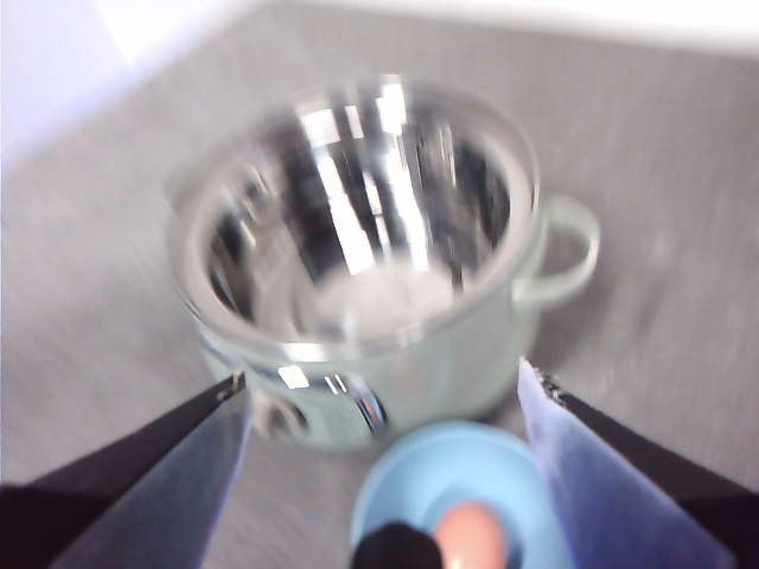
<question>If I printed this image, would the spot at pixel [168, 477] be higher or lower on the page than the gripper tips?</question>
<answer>Lower</answer>
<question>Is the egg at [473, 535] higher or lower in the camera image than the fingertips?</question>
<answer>Lower</answer>
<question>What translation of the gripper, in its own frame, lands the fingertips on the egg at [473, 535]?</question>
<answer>Right by 4.8 centimetres, down by 16.8 centimetres, forward by 11.3 centimetres</answer>
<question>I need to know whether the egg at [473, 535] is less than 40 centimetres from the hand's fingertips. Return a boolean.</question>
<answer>True</answer>
